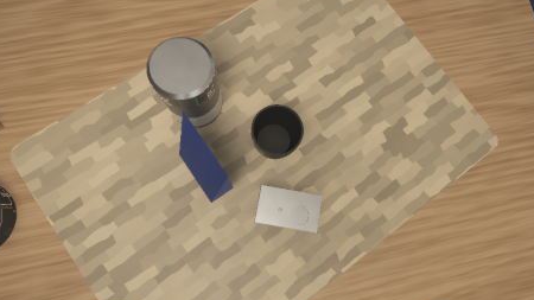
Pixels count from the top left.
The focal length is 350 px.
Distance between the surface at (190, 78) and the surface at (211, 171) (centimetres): 9.2
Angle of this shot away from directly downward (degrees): 11
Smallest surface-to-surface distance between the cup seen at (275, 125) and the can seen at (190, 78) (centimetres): 4.8
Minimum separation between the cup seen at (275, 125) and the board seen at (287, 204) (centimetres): 3.3
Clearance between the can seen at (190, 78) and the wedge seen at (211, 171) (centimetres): 1.6
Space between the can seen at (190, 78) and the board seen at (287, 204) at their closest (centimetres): 10.2
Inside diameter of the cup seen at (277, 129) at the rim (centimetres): 5.5
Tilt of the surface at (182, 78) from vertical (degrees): 90
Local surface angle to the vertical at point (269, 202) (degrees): 90
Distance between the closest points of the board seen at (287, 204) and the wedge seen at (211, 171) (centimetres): 3.3
